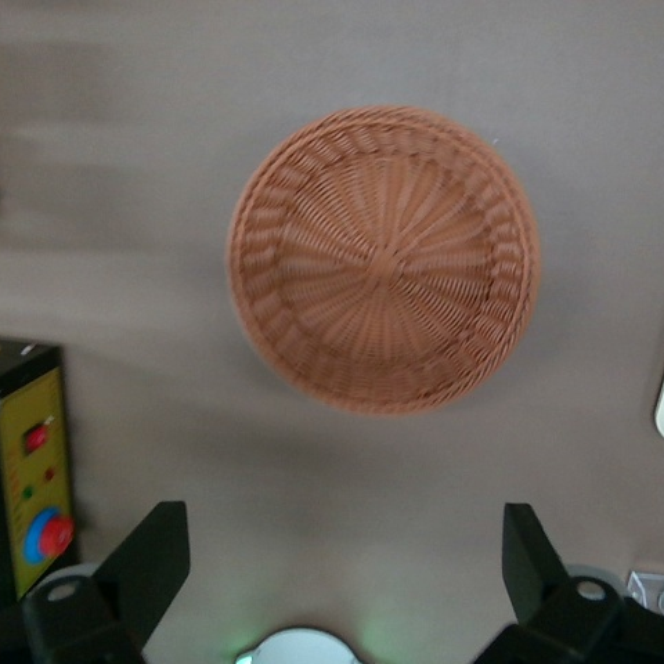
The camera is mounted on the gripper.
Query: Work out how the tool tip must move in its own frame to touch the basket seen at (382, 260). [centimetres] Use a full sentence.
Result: Move 0.7 cm to the right, 6.7 cm up and 40.0 cm forward.
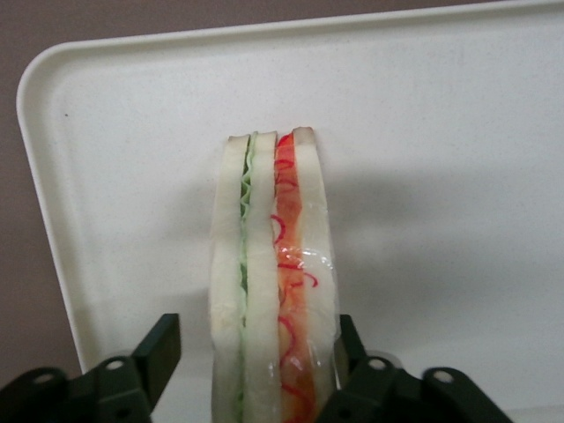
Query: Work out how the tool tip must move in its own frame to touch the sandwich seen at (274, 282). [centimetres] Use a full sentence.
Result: Move 0.8 cm to the right, 3.4 cm up and 3.2 cm back.
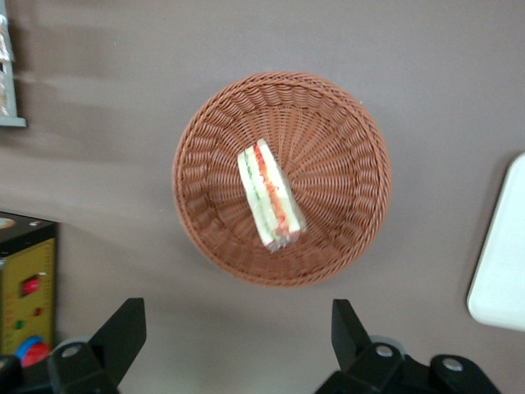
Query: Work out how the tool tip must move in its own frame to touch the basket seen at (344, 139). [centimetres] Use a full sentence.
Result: Move 12.9 cm to the right, 9.0 cm up and 31.0 cm forward.
